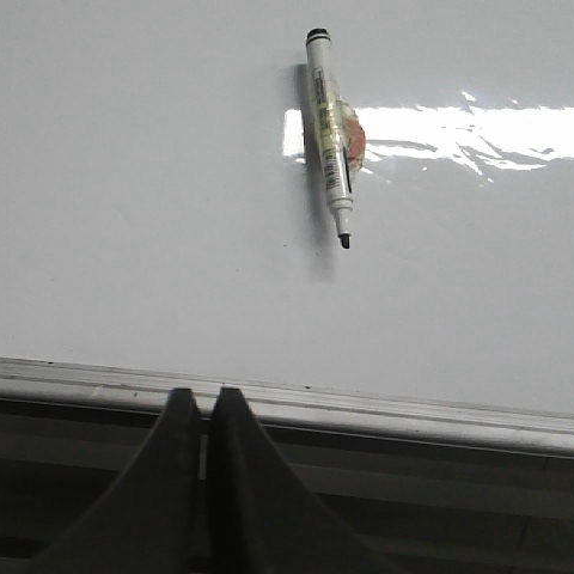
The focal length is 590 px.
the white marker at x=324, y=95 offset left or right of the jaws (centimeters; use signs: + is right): +7.1
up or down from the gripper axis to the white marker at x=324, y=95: up
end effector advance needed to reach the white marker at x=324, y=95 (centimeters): 25.4
